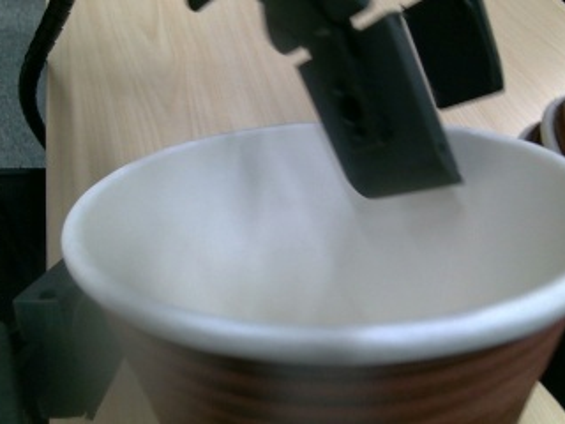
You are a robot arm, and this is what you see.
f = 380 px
Q: What's the z-distance of pixel (477,283) from the camera? Use m. Round it. Just the number.
A: 0.09
Q: Is pixel (161,66) nearer the camera than the cup at (345,272) is? Answer yes or no.
A: no
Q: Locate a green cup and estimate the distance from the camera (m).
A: green cup not visible
